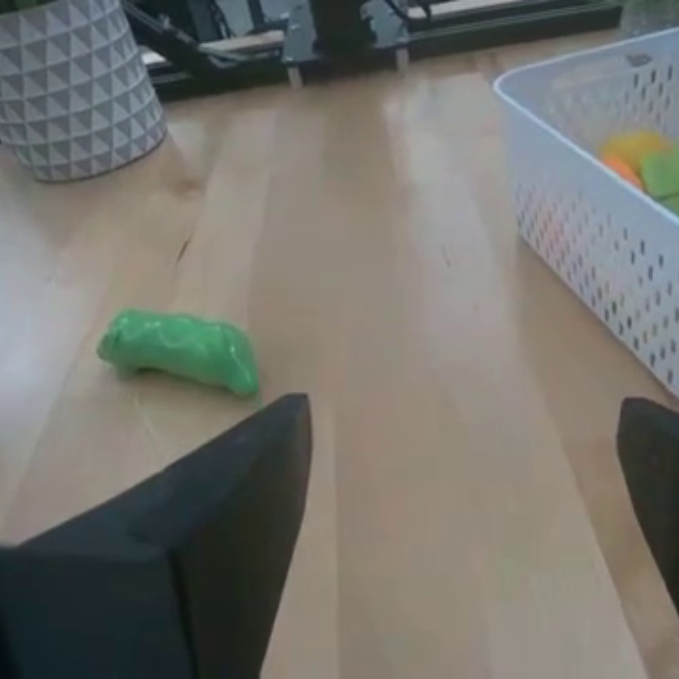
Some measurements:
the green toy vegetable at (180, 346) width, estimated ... 29 millimetres.
